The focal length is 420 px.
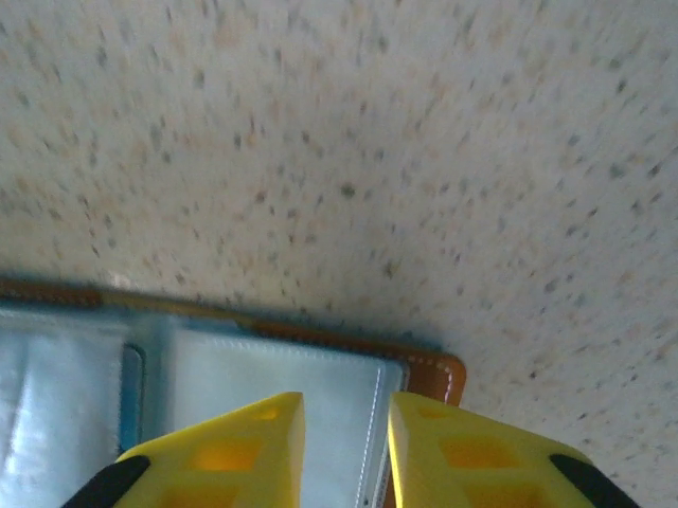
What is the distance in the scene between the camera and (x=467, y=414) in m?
0.078

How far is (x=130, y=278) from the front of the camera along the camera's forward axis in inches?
4.50

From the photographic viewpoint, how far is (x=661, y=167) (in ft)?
0.354

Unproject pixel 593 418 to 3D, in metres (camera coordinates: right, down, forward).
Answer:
(0.078, 0.049, 0.126)

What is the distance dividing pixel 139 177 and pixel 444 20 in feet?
0.283

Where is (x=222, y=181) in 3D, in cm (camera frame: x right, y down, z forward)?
(-3.1, -2.0, 10.8)

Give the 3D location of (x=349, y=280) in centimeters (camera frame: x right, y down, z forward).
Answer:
(0.2, 0.6, 11.5)

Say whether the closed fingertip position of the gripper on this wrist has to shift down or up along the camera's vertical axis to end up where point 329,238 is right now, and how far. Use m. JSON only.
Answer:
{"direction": "up", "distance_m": 0.040}

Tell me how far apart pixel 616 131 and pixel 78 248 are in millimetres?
145

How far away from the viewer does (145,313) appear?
112 mm

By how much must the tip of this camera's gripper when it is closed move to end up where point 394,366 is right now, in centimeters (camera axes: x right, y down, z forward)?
(1.3, -0.6, 1.6)

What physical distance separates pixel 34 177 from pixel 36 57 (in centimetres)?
2.9

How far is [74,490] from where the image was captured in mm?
111

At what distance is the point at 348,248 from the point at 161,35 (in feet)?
0.229

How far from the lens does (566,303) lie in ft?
0.383

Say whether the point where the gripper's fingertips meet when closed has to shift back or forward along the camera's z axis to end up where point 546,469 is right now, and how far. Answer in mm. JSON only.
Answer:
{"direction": "back", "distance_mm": 34}

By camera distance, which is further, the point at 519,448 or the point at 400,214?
the point at 400,214

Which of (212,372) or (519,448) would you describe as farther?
(212,372)

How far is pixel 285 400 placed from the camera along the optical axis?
3.33 inches

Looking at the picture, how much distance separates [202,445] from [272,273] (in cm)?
5.2

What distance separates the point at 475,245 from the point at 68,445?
0.121 meters

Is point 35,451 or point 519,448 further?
point 35,451

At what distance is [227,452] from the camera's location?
0.236ft

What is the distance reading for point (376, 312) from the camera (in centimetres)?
11.7

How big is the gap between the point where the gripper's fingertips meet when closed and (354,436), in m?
0.025
